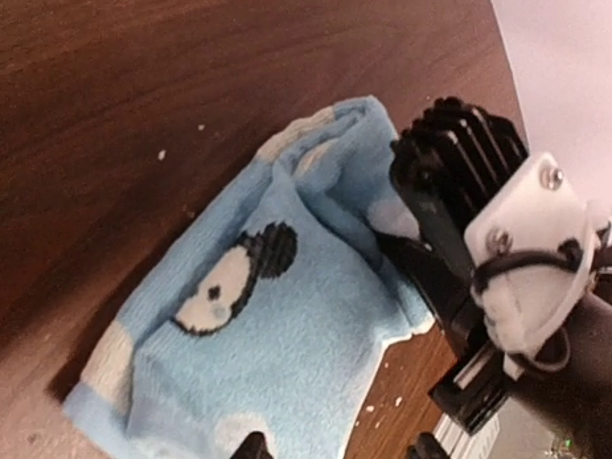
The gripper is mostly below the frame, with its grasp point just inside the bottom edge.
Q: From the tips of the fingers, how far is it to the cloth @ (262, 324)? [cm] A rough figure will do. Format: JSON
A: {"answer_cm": 8}
